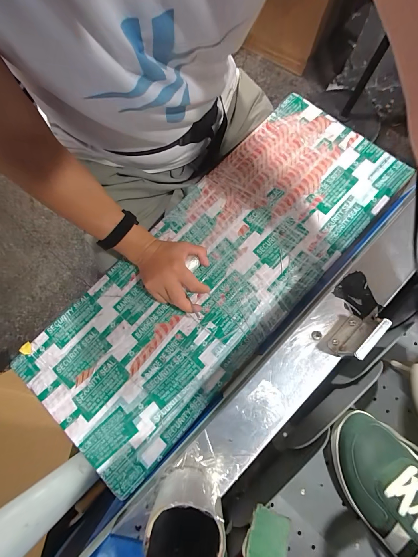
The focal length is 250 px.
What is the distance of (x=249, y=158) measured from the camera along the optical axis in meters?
0.569

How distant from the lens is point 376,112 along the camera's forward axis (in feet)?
4.703

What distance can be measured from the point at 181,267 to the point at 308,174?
34.9 centimetres

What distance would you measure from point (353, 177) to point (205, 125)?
323mm

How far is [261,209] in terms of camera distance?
538mm

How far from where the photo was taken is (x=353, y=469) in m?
0.343

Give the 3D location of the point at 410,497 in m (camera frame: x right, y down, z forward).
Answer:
(0.247, 0.270, 0.315)

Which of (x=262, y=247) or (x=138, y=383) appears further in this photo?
(x=262, y=247)

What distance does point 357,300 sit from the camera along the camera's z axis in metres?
0.413

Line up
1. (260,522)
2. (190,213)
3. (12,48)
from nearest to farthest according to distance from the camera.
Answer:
(12,48) → (260,522) → (190,213)

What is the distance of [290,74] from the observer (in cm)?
149.9

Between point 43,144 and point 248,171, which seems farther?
point 248,171

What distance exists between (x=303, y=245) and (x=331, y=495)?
1.344 feet

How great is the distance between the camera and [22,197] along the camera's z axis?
4.349 ft

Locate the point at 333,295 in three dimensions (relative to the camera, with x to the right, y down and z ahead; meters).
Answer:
(0.196, 0.028, 0.410)

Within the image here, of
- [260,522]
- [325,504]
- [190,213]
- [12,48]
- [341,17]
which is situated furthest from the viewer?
[341,17]

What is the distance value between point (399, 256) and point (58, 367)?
0.634m

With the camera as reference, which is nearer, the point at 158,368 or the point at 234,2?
the point at 234,2

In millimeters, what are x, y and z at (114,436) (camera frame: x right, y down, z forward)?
(-166, 278, 427)

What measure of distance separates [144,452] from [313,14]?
6.233ft

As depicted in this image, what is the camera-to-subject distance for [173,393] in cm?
44.5

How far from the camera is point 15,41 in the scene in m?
0.221

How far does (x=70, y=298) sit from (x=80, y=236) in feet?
1.091
